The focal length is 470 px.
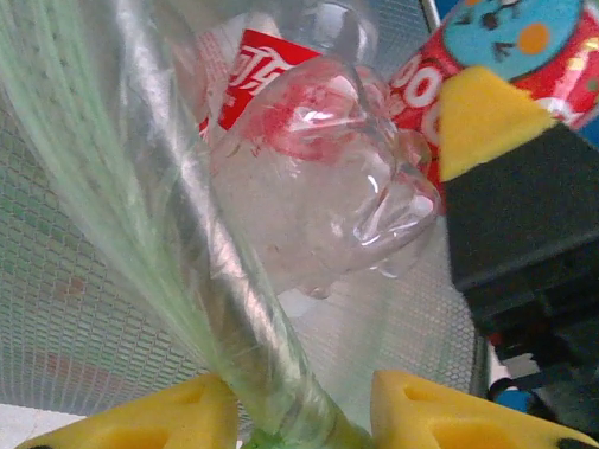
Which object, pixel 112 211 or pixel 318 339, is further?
pixel 318 339

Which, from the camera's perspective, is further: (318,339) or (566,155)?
(318,339)

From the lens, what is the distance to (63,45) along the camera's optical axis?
2.42 inches

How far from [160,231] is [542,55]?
0.138 metres

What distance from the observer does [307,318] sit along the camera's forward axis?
0.254m

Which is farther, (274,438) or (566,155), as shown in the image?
(566,155)

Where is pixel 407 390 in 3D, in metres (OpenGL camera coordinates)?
(0.019, -0.029, -0.081)

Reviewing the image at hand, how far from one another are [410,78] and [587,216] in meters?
0.085

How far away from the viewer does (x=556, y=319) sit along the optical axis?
0.140 meters

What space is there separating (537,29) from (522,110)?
1.26 inches

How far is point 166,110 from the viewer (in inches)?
2.45

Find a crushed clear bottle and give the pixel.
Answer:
[318,175]

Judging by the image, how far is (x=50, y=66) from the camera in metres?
0.064

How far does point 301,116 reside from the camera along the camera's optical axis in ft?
0.589

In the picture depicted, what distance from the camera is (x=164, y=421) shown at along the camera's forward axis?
0.233 feet

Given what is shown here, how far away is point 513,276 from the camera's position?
138 millimetres

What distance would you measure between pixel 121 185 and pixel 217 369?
1.25 inches

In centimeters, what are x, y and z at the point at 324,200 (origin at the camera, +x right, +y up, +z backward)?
(1.0, 0.9, -18.2)
